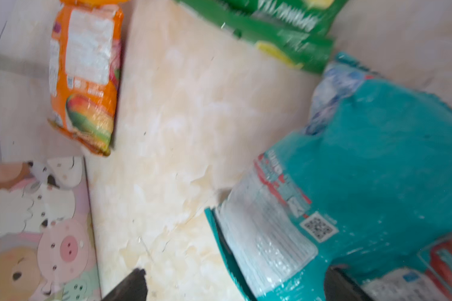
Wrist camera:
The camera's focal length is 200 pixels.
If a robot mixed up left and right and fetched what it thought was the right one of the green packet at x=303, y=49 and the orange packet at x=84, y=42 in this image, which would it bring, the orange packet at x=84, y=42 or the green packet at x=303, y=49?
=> the orange packet
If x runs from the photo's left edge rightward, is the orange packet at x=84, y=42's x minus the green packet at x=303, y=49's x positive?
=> no
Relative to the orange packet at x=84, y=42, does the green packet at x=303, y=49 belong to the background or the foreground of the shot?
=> the foreground
